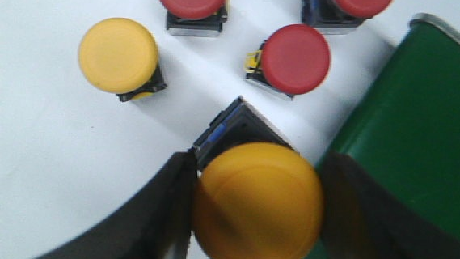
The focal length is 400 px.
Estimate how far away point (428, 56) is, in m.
0.226
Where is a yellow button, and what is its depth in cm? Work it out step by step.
Location: (117, 49)
Edges: (118, 18), (118, 93)
Size in pixels = 93 - 18 = 75 px
Real size: about 3.8 cm
Distance = focal length * real size / size in pixels = 400 * 3.8 / 75 = 20.3 cm
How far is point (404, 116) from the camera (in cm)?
22.2
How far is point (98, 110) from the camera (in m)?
0.268
